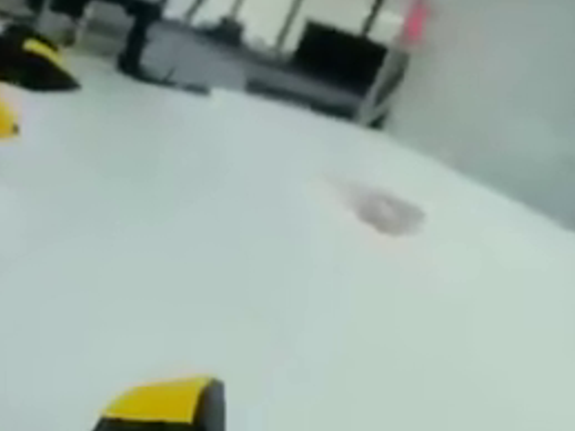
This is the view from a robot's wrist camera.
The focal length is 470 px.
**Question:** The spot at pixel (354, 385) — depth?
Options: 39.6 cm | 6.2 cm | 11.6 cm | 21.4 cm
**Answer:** 21.4 cm

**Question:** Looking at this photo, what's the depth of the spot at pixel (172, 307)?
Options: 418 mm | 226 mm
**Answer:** 226 mm

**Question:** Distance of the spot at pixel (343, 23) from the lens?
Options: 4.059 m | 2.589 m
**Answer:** 4.059 m

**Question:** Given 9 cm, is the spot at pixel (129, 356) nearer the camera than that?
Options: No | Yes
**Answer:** No

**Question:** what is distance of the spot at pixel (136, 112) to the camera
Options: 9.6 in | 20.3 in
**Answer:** 20.3 in

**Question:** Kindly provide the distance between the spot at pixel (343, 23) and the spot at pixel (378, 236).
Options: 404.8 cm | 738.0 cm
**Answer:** 404.8 cm

